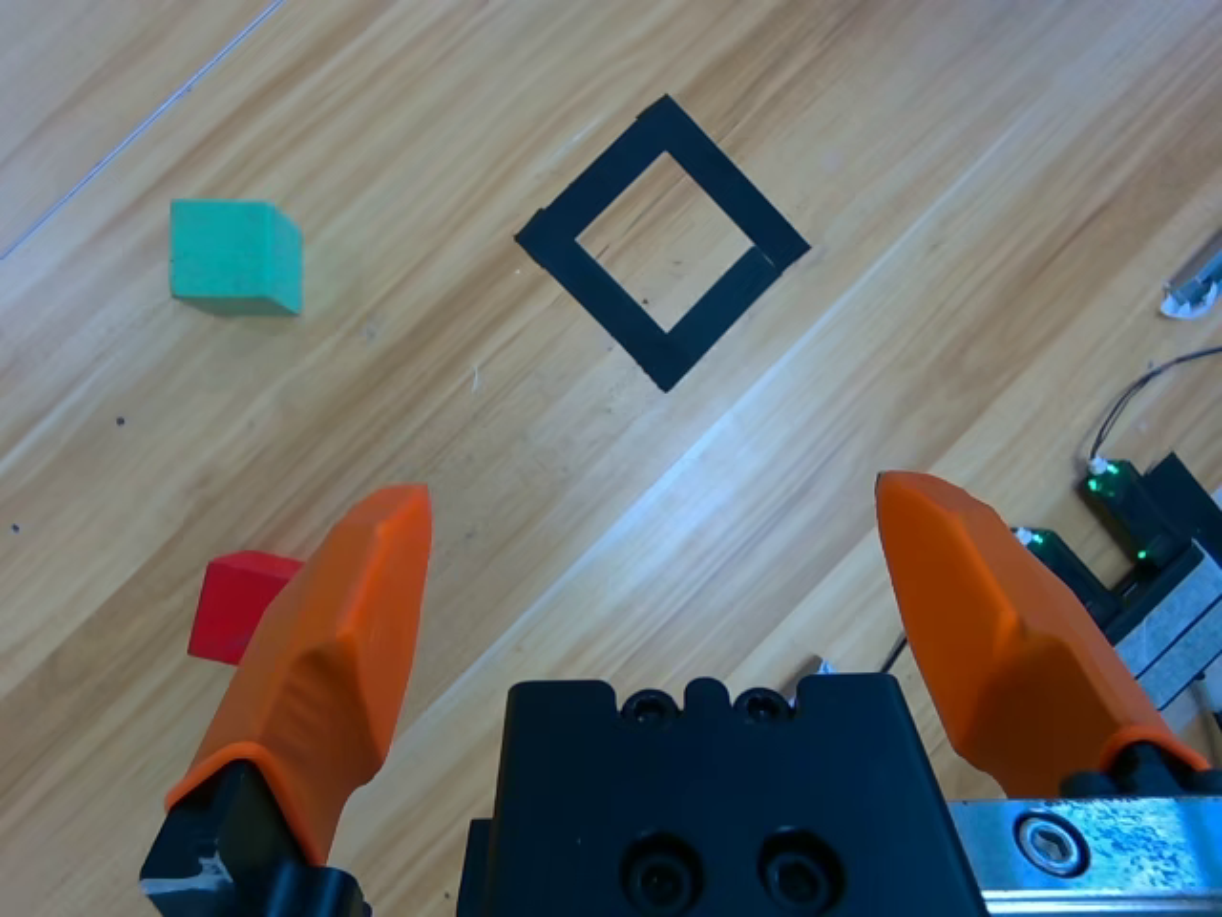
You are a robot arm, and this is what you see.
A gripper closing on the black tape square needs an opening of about 10.1 centimetres.
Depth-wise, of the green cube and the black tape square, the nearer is the green cube.
